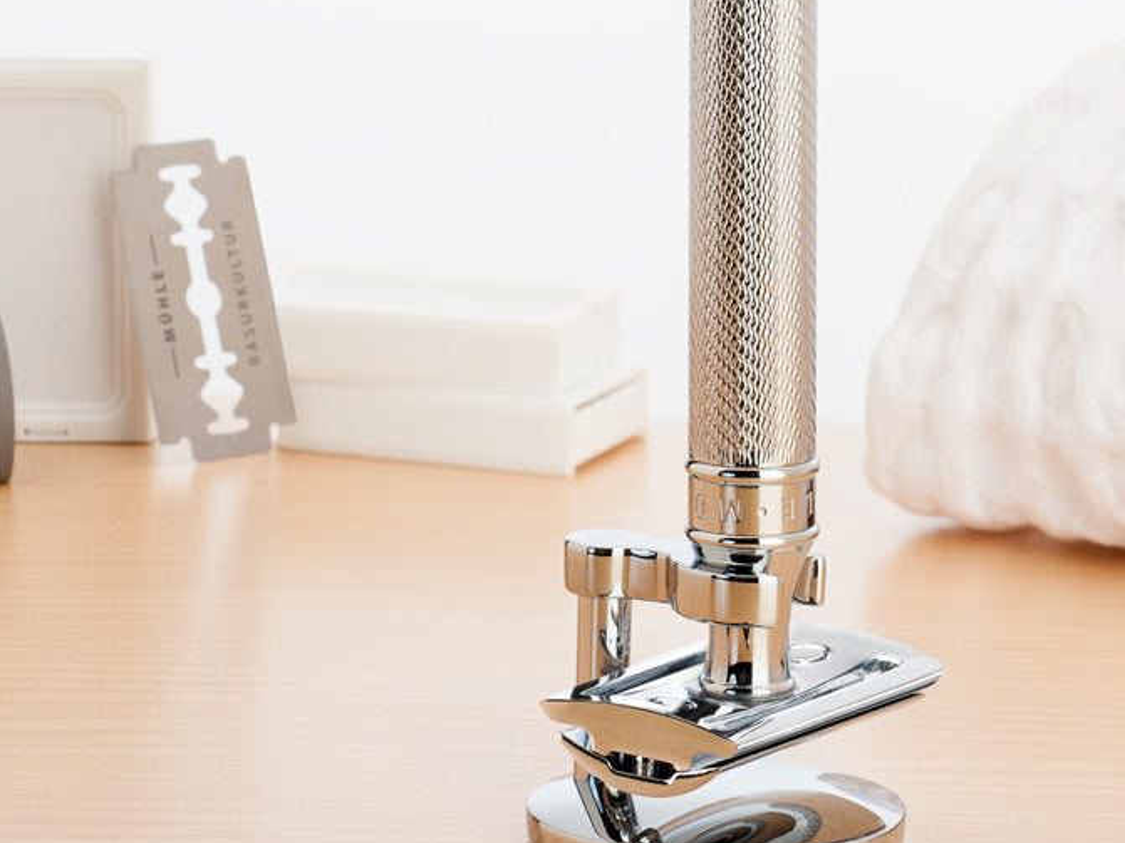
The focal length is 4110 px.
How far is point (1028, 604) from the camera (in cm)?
58.0
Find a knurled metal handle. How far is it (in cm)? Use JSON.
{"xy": [750, 129], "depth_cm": 46.4}
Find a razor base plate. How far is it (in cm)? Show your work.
Pixel: (725, 828)
Edge pixels: (527, 833), (899, 828)
Size in pixels = √((899 - 527)² + (833 - 828)²) = 372 px
True size ≈ 4.3 cm
Distance = focal length · true size / size in pixels = 4110 · 4.3 / 372 = 47.5 cm
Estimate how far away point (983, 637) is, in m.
0.564
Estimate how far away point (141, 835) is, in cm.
48.4
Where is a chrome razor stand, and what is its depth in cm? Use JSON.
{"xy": [743, 463], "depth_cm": 46.9}
